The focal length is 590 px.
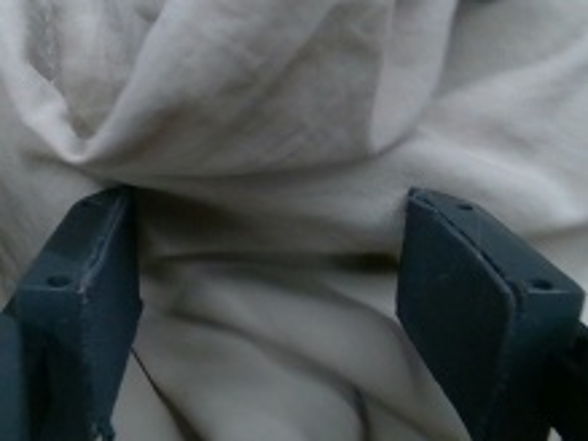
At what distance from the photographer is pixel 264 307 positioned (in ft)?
0.374

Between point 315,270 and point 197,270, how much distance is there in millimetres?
24

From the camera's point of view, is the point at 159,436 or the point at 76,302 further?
the point at 159,436

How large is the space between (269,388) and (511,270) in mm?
48

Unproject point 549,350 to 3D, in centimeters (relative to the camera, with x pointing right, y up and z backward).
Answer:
(3.2, -1.6, -7.8)

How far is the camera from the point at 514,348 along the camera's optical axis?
3.04 inches

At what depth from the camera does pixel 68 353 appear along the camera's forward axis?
0.228ft

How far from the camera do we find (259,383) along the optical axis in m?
0.107

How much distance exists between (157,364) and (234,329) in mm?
17

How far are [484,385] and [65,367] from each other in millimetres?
55

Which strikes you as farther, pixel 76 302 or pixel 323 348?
pixel 323 348

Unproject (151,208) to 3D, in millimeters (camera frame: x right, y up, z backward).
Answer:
(-28, 2, -111)

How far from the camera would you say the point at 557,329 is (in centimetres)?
7.7

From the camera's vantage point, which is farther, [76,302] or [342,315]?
[342,315]

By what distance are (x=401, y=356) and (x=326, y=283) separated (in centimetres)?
2.0

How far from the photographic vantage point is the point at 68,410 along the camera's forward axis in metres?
0.071

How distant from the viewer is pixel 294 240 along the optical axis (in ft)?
0.381

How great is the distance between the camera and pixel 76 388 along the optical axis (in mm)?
71

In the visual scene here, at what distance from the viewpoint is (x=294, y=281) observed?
0.119m

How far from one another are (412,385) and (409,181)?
0.128ft

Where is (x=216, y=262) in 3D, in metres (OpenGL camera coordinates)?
(-0.016, -0.008, -0.118)
